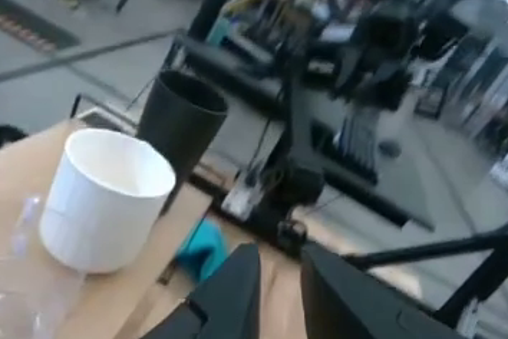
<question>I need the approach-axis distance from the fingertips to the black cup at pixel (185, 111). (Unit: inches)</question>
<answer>Approximately 12.4 in.</answer>
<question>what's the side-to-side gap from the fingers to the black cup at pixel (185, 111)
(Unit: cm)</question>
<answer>5.9 cm left.</answer>
